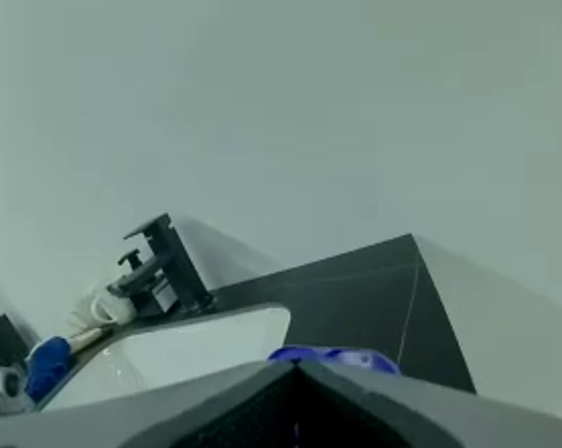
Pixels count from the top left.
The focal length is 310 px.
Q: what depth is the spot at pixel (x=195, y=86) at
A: 18.4 in
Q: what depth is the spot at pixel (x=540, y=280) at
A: 17.3 in
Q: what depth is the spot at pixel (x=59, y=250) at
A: 26.1 in
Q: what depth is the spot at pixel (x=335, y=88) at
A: 16.8 in
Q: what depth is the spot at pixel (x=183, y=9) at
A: 16.9 in
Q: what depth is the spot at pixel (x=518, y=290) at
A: 17.9 in
